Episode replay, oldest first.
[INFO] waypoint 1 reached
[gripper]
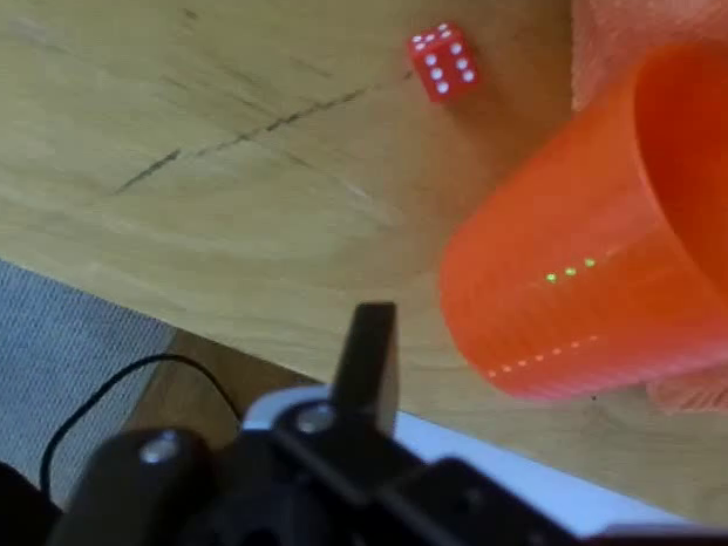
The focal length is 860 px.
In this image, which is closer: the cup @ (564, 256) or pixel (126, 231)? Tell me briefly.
The cup @ (564, 256), it seems.
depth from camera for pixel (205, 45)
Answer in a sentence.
It's roughly 23.1 centimeters from the lens.
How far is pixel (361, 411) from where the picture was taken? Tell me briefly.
Roughly 12.1 centimeters from the viewpoint.
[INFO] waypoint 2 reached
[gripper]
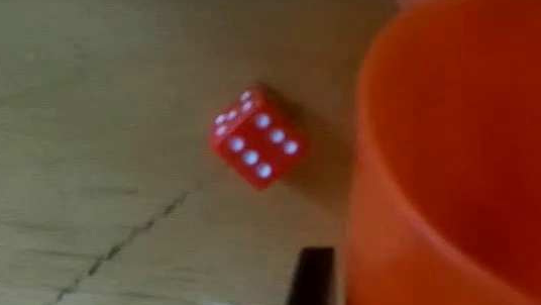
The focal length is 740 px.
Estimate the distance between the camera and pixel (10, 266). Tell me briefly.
Roughly 17.6 centimeters from the viewpoint.
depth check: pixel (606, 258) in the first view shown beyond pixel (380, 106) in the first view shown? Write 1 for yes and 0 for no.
0
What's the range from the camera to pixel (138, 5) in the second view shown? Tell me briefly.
Depth: 15.8 centimeters.
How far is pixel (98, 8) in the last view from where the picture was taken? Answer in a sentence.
Pixel (98, 8) in the last view sits about 15.8 centimeters away.
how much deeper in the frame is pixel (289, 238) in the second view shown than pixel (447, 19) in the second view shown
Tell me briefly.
By about 4.4 centimeters.
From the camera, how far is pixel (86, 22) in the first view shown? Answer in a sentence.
I'd estimate 22.7 centimeters.
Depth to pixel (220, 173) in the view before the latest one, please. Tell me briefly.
Roughly 24.9 centimeters.
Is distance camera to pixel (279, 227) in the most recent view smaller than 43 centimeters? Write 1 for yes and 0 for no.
1
